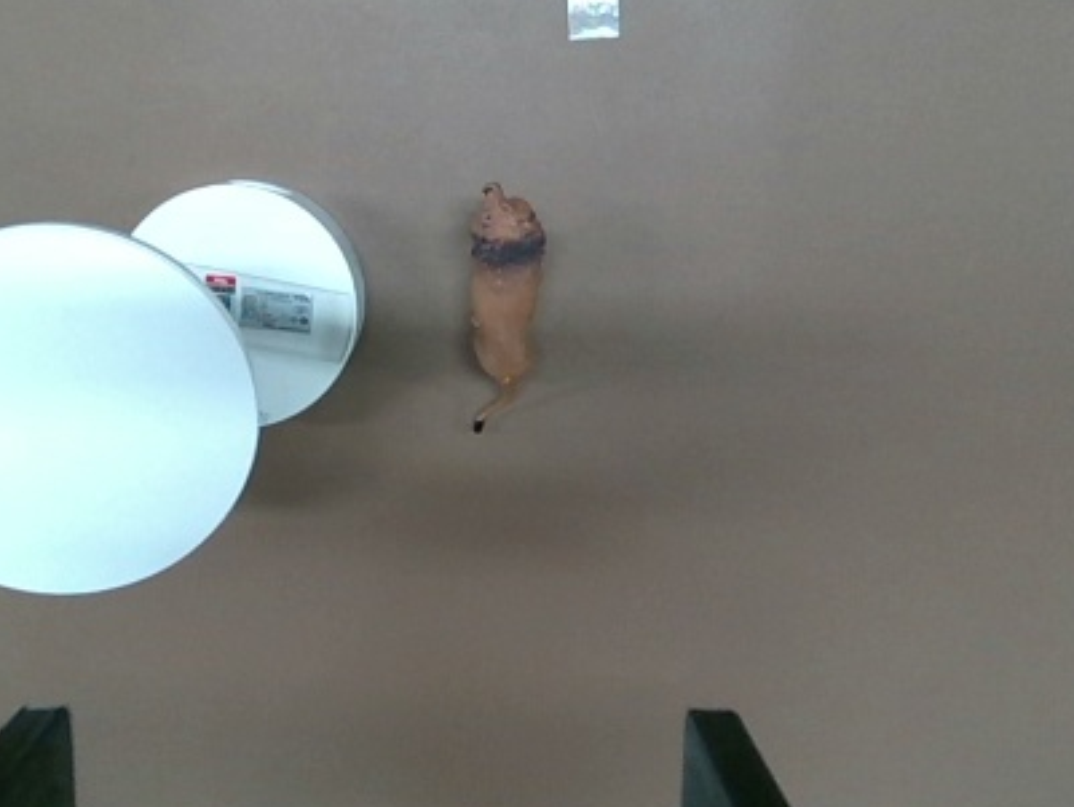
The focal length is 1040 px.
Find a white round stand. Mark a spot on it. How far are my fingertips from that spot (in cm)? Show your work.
Where the fingertips would meet: at (382, 734), depth: about 16.4 cm
White round stand: at (54, 384), depth: about 30.7 cm
Forward = object depth - fingertip depth = 30.7 - 16.4 = 14.3 cm
Right of the fingertips: about -10.6 cm
Down from the fingertips: about -4.9 cm
Straight-line distance = sqrt(forward^2 + right^2 + down^2) = sqrt(14.3^2 + (-10.6)^2 + (-4.9)^2) = 18.5 cm
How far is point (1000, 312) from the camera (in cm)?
51.8
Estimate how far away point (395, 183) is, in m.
0.51
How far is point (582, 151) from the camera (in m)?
0.51
